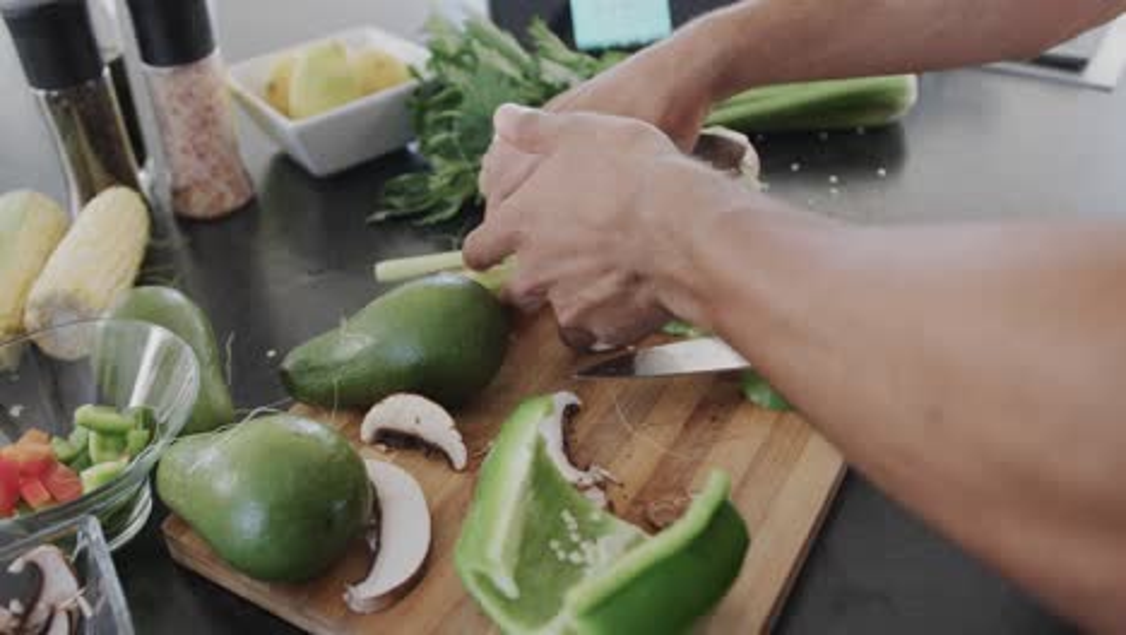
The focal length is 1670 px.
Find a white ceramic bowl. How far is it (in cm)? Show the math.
Location: (342, 121)
Endpoints: (251, 116), (405, 102)
Span in pixels = sqrt((405 - 251)^2 + (116 - 102)^2) = 155 px
Real span: about 10.6 cm
Depth = focal length * real span / span in pixels = 1670 * 10.6 / 155 = 114.2 cm
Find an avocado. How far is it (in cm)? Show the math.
Location: (405, 347)
Endpoints: (282, 381), (506, 318)
Span in pixels = sqrt((506 - 282)^2 + (381 - 318)^2) = 233 px
Real span: about 12.5 cm
Depth = focal length * real span / span in pixels = 1670 * 12.5 / 233 = 89.6 cm
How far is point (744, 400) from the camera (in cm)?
90.6
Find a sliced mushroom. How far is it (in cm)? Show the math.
Location: (393, 539)
Endpoints: (381, 609), (405, 472)
Span in pixels = sqrt((405 - 381)^2 + (609 - 472)^2) = 139 px
Real span: about 6.9 cm
Depth = focal length * real span / span in pixels = 1670 * 6.9 / 139 = 82.9 cm
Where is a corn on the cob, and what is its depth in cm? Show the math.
Location: (90, 268)
Endpoints: (39, 347), (135, 193)
Span in pixels = sqrt((135 - 39)^2 + (347 - 193)^2) = 181 px
Real span: about 10.9 cm
Depth = focal length * real span / span in pixels = 1670 * 10.9 / 181 = 100.6 cm
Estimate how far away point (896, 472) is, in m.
0.666
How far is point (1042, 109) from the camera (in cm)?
118.5
